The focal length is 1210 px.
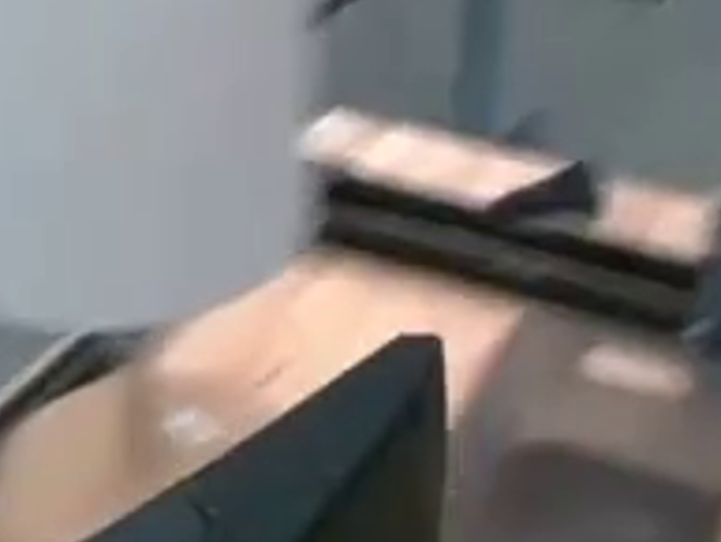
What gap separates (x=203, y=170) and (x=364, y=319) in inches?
12.44

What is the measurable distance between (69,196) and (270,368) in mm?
288

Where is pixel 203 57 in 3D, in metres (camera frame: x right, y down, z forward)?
(-0.055, -0.078, 0.452)

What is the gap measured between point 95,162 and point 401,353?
1.216ft

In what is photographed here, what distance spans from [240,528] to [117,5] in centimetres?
38.0

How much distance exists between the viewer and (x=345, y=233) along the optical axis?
0.839 meters

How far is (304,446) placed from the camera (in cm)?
8.4

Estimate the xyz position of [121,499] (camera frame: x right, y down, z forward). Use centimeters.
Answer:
(-10.7, 10.5, 60.2)

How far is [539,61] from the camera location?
3.037m

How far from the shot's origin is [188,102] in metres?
0.457

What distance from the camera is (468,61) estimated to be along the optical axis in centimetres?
248.2

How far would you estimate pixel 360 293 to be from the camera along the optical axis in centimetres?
79.8

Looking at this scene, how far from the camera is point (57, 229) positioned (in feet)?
1.539

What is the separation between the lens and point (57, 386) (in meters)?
0.694

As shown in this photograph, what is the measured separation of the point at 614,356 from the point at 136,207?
0.953 ft

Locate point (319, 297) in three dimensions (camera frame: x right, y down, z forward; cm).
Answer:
(-2.3, 1.6, 79.3)

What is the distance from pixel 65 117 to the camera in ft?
1.472
